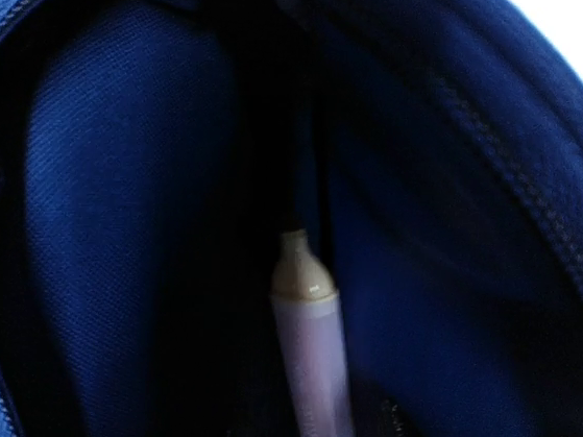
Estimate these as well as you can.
The pen located at <309, 380> has a depth from the camera of 86 millimeters.
The pen located at <309, 380> lies at a distance from the point at <62, 170> of about 78 millimeters.
The depth of the point at <121, 227> is 75 millimeters.
The range from the camera to the point at <57, 191> is 64 millimeters.
From the lens, the point at <298, 320> is about 84 millimeters away.
In this image, the depth of the point at <302, 339> is roughly 84 millimeters.
The point at <86, 351> is at a depth of 68 millimeters.
The distance between the lens and the point at <95, 196> is 70 millimeters.
